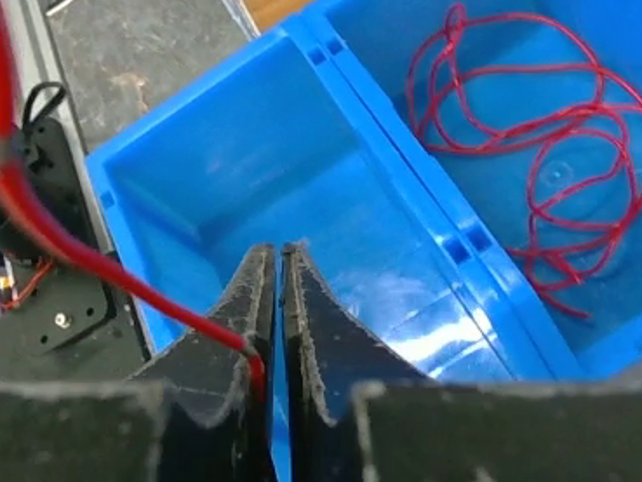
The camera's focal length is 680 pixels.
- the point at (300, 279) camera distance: 0.12 m.
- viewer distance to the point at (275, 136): 0.42 m.
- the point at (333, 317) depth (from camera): 0.10 m.
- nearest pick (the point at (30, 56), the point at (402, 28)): The point at (402, 28).
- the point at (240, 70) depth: 0.37 m.
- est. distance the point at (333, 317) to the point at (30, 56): 0.60 m.
